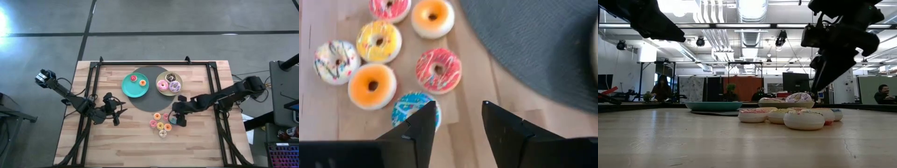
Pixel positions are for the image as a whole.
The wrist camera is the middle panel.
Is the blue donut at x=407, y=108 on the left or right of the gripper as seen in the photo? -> left
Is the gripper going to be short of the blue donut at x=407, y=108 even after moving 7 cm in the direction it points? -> Nope
